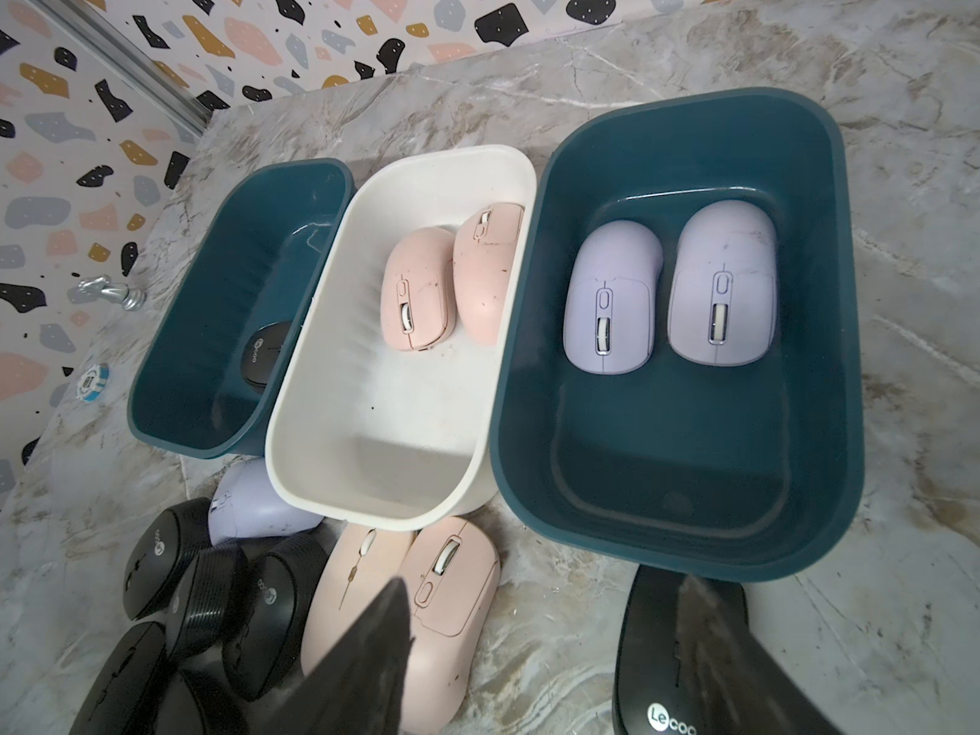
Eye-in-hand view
the lone black mouse located at (659, 669) fingertip range: 13.5 centimetres
